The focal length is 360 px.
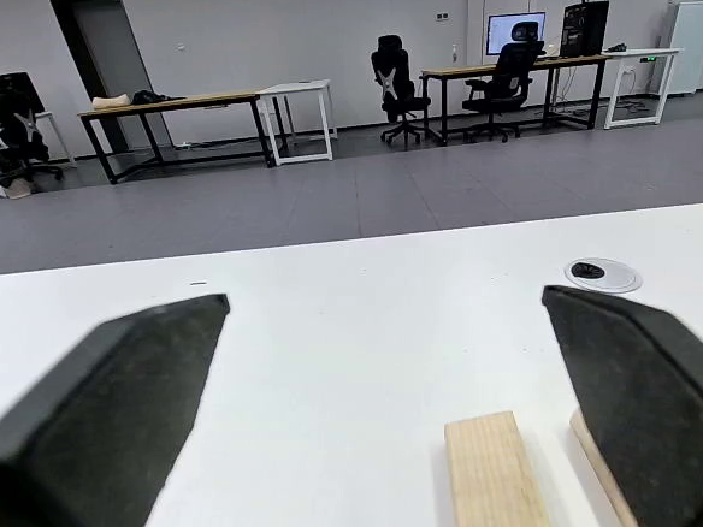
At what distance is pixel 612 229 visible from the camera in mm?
433

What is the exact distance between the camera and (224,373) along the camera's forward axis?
31.1 centimetres

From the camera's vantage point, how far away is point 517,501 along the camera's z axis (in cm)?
16.8

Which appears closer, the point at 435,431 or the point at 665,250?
the point at 435,431

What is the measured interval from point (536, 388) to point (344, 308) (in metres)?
0.19

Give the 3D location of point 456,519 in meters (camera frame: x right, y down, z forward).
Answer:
(0.052, 0.126, 0.170)

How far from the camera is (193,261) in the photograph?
1.683 ft

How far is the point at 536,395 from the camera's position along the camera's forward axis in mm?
250

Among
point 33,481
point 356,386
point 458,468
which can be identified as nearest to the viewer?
point 33,481

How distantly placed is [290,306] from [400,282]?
0.12m

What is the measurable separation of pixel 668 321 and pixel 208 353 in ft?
0.31

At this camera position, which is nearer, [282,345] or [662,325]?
[662,325]

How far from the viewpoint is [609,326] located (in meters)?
0.07

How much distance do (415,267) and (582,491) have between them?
266mm

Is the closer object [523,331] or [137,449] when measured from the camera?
[137,449]

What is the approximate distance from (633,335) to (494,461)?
0.16m

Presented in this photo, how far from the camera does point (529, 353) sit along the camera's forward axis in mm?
287

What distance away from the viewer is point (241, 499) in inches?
8.41

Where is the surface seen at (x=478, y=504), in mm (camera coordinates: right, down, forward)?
(62, 119, 170)

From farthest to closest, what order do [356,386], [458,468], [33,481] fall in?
[356,386] → [458,468] → [33,481]

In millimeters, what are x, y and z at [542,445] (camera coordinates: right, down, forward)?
(116, 111, 213)

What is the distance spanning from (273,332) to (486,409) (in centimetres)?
20.3

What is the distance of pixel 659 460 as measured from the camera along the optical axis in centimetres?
5.7
